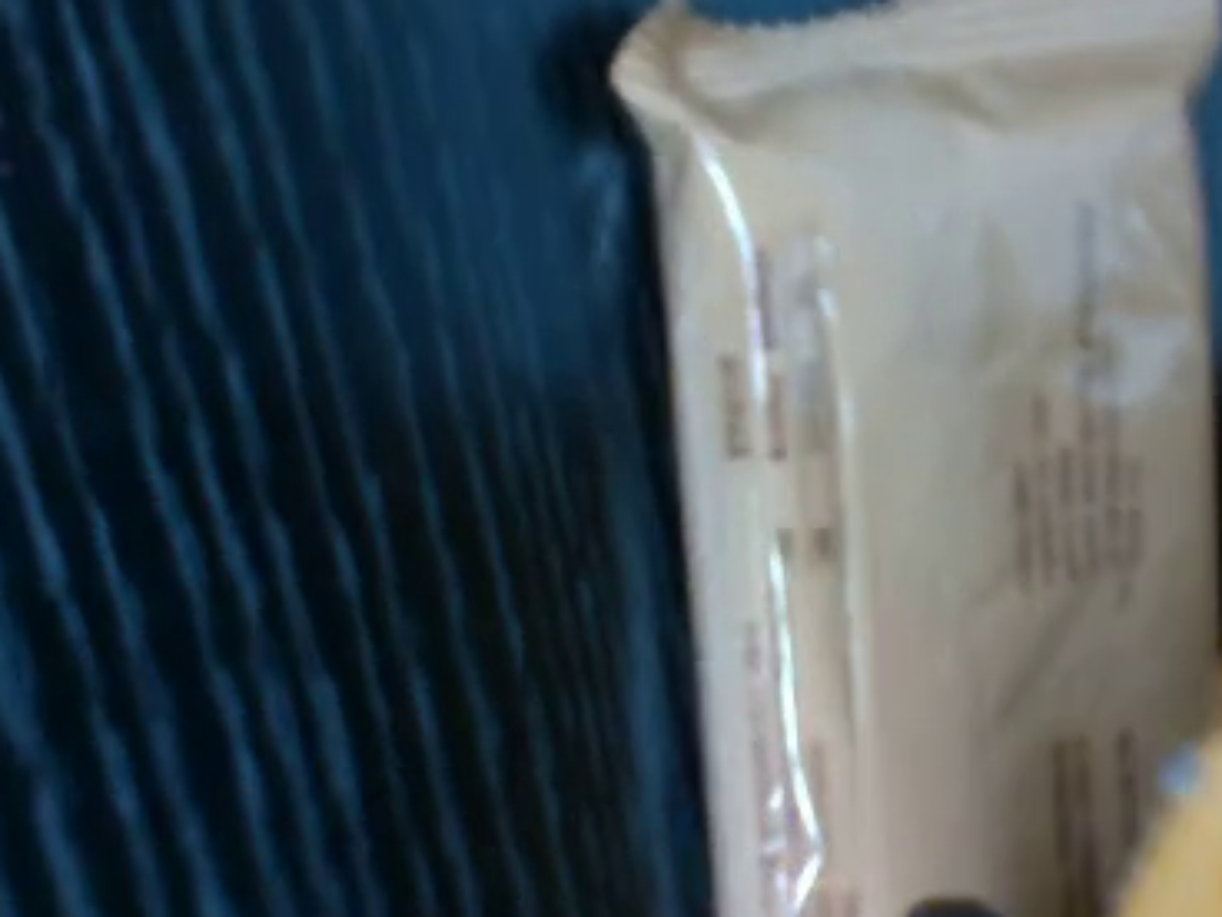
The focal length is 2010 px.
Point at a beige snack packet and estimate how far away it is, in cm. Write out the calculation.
Pixel: (934, 509)
Edge pixels: (696, 631), (1218, 576)
Size in the image = √((1218 − 696)² + (631 − 576)²) = 525 px
Real size ≈ 5.5 cm
Depth = focal length × real size / size in the image = 2010 × 5.5 / 525 = 21.1 cm
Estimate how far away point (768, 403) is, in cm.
18.7
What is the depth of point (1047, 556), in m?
0.199
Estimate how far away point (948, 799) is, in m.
0.200
